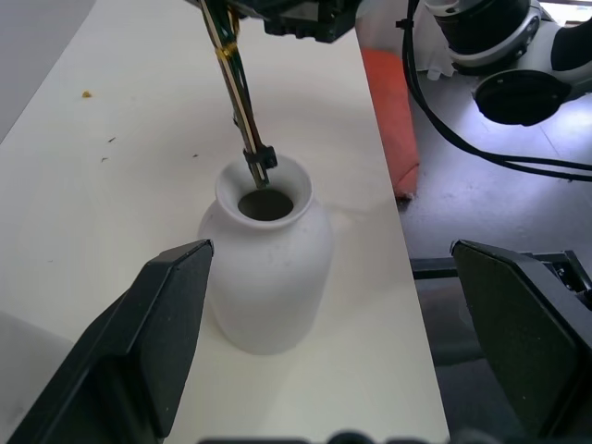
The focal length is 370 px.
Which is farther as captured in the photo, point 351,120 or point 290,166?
point 351,120

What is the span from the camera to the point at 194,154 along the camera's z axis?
363mm

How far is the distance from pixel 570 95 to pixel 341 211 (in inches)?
7.71

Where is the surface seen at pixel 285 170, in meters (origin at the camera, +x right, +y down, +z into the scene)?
(-0.006, -0.027, 0.186)

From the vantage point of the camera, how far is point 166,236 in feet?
1.008

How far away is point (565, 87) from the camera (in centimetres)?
26.6

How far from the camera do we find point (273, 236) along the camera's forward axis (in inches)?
6.77

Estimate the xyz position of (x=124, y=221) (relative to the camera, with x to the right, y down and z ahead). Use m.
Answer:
(-0.148, -0.002, 0.313)

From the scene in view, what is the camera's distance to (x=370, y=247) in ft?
1.033

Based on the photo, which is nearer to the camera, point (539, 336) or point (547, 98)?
point (539, 336)

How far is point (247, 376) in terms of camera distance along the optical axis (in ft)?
0.817

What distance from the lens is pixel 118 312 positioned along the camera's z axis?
0.214 ft

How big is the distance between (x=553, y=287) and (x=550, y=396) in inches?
0.79

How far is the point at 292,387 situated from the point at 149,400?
0.201 metres

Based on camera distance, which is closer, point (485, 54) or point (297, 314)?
point (297, 314)

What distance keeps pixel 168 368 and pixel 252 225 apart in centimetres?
9.9

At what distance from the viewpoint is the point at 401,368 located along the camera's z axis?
25.6 centimetres

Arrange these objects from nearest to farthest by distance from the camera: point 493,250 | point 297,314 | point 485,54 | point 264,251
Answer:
point 493,250, point 264,251, point 297,314, point 485,54

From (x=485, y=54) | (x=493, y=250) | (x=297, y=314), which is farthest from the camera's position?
(x=485, y=54)

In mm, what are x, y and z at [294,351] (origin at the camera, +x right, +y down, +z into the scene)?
(-1, 91, 260)

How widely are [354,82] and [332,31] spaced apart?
1.070 feet

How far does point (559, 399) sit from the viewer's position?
63mm
